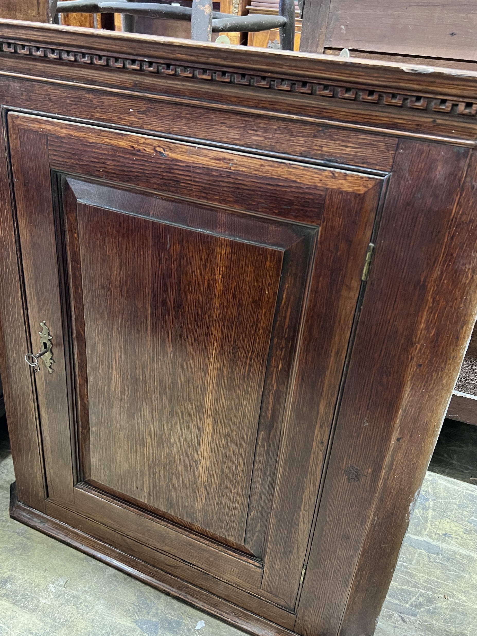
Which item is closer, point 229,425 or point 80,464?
point 229,425

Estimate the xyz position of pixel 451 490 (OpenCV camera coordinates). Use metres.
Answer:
(0.61, 0.49, 1.50)

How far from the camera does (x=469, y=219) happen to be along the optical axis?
2.09 feet

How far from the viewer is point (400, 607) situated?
1.17 metres

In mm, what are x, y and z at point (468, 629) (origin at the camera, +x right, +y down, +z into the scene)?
(500, 676, 1139)

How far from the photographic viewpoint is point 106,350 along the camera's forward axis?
0.97 metres

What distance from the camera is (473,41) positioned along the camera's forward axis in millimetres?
1815

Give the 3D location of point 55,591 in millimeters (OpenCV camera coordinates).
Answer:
(-400, 596, 1120)

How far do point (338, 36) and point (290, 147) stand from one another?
1529 mm

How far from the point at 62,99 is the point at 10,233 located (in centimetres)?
26

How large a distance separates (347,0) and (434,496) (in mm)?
1682

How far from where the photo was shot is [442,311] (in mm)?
698

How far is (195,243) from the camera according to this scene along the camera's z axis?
792 mm

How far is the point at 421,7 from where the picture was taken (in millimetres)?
1820

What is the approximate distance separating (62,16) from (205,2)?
1.88m

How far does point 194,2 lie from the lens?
46.7 inches

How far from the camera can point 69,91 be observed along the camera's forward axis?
2.50 ft

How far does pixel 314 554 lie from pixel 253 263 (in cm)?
55

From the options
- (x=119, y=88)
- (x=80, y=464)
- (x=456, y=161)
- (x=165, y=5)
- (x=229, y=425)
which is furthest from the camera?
(x=165, y=5)

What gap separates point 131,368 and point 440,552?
0.93 meters

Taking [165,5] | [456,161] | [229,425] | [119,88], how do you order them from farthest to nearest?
[165,5] > [229,425] > [119,88] > [456,161]

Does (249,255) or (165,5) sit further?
(165,5)

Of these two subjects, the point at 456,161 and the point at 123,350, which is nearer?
the point at 456,161
